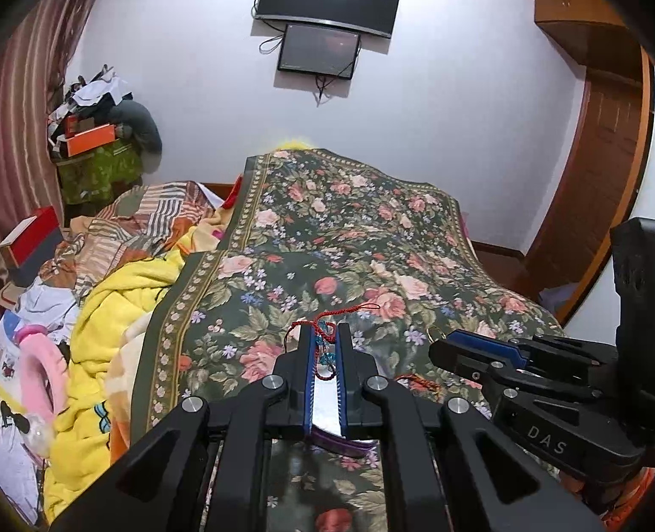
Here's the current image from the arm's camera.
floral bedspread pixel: (347, 256)
